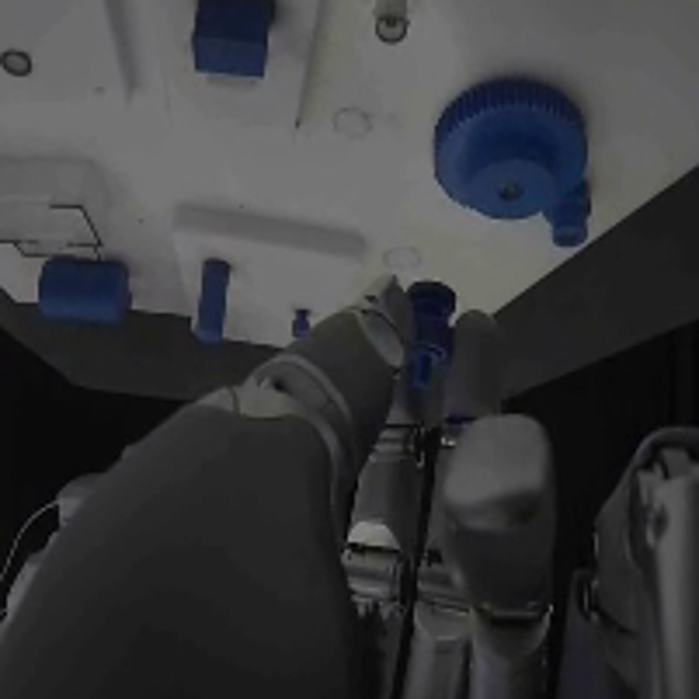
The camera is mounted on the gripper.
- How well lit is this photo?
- Dim and dark
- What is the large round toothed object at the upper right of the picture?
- Gear
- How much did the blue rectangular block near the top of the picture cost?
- The photo doesn't show what the block cost, so I can't tell.
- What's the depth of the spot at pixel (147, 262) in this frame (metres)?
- About 0.310 m
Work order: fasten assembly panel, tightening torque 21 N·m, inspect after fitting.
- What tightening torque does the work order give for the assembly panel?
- The work order gives a tightening torque of 21 N·m.
